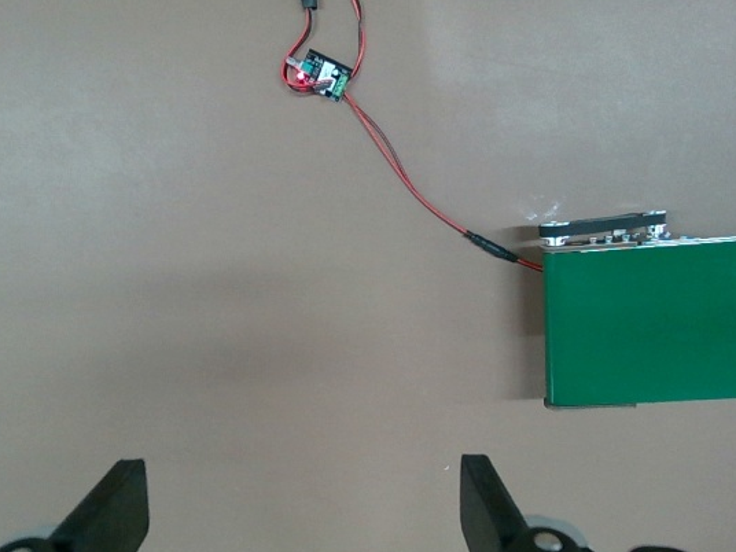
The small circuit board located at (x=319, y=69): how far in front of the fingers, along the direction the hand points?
About 384 mm.
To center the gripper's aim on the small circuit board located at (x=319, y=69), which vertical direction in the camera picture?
Up.
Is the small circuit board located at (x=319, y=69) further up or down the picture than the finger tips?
Up.
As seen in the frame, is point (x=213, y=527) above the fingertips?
No.
